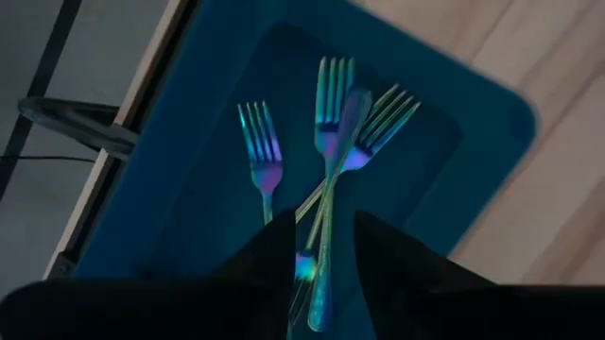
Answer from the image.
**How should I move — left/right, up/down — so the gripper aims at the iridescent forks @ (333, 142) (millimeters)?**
10 millimeters to the right, 0 millimeters up

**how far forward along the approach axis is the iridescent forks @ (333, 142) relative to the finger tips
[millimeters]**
121 millimeters

